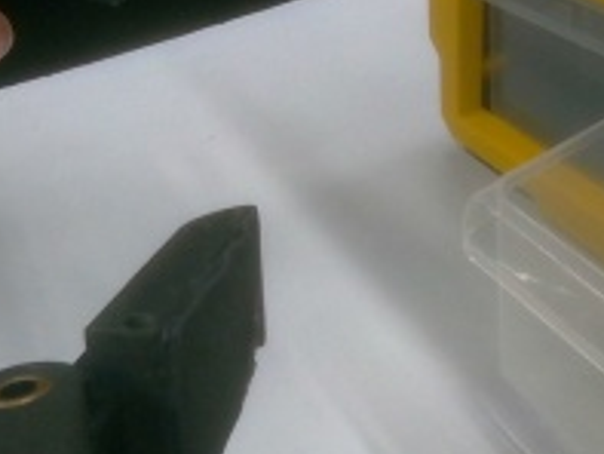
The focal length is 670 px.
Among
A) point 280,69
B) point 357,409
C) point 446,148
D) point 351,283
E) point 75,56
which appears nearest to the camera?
point 357,409

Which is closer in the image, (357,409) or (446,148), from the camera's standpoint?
(357,409)

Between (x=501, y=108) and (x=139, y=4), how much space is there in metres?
0.28

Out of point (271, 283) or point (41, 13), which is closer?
point (271, 283)

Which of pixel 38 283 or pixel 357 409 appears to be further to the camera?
pixel 38 283

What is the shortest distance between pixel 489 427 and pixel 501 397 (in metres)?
0.01

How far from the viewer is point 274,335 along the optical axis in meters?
0.28

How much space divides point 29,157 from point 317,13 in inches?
8.55

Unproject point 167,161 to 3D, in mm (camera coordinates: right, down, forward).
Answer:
(-71, -36, 375)

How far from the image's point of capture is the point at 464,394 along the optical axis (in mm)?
239

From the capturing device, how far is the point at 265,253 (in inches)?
12.23

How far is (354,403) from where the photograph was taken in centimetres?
24.5

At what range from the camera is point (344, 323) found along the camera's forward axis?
0.27 meters

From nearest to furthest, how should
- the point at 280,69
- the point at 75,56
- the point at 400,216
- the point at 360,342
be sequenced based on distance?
the point at 360,342 → the point at 400,216 → the point at 280,69 → the point at 75,56

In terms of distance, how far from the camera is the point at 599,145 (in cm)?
17.7

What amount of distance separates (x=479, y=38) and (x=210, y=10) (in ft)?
0.82

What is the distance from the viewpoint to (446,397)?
0.24 meters

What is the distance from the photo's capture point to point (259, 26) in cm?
48.1

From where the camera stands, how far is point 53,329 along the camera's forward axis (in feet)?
0.97

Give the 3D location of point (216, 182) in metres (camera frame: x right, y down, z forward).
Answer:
(-0.043, -0.023, 0.355)

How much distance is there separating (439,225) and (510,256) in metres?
0.15

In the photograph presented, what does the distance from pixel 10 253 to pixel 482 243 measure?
0.25m

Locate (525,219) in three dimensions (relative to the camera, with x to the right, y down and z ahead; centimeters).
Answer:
(5.3, -0.2, 15.2)
